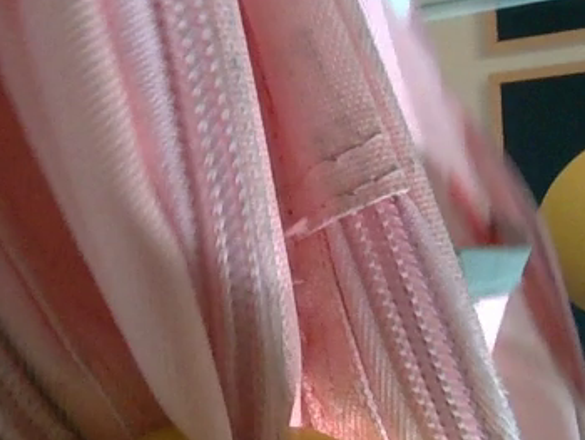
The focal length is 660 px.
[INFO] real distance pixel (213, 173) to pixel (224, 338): 0.8 in.
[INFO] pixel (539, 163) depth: 26.5 in.
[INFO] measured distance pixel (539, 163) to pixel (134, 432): 25.4 in.
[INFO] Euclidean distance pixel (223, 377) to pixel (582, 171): 25.6 in.
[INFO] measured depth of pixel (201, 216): 3.1 in.
